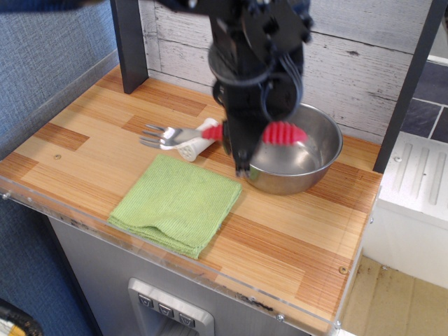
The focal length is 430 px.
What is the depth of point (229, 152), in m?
0.323
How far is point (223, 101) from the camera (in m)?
0.288
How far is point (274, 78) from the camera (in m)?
0.245
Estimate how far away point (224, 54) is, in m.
0.240
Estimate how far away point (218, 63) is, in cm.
24.4
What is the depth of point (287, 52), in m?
0.231
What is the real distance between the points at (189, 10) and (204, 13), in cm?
0.9
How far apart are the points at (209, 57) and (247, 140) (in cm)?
6.0
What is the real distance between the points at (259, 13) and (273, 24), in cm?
3.1
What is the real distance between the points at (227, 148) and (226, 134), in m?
0.018
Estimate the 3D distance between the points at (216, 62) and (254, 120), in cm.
5.2
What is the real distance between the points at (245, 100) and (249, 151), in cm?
3.2
